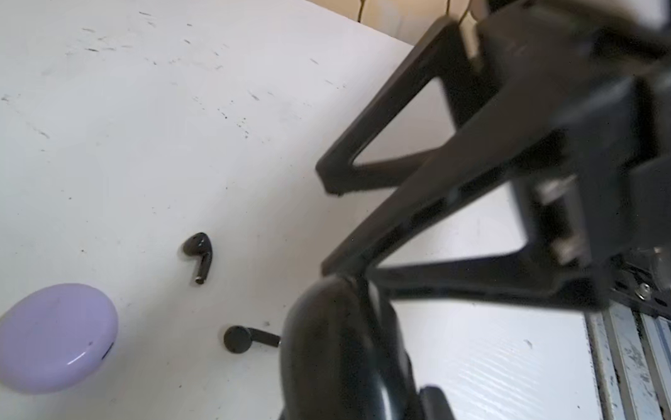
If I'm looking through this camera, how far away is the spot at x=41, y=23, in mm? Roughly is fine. 420
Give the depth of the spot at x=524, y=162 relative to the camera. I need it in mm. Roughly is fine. 97
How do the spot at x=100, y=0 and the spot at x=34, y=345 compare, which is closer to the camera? spot at x=34, y=345
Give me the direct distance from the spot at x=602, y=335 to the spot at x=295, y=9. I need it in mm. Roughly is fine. 528
